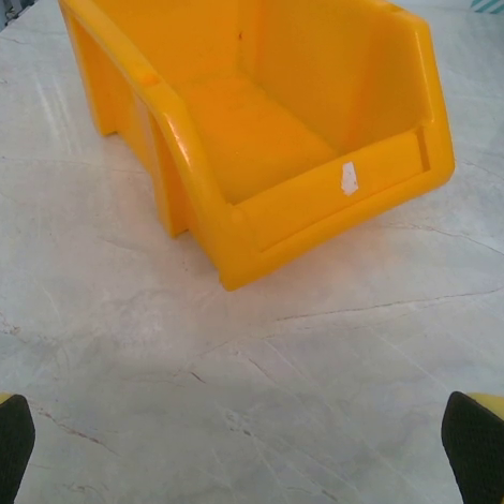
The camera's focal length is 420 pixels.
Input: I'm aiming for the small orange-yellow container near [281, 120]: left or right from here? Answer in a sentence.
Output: To reach the small orange-yellow container near [281, 120], the hand has to go right.
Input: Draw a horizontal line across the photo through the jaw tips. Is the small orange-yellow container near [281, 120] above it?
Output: Yes.
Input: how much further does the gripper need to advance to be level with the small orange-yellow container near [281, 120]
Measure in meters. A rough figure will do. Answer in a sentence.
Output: The gripper's remaining advance to be level with the small orange-yellow container near [281, 120] is 0.20 meters.
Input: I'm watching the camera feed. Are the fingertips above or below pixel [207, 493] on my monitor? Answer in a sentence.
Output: In the picture, the fingertips are above pixel [207, 493].
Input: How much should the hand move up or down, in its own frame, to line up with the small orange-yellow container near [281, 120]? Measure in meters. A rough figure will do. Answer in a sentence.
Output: The gripper's vertical error to the small orange-yellow container near [281, 120], expressed in its own frame, is 0.04 meters up.
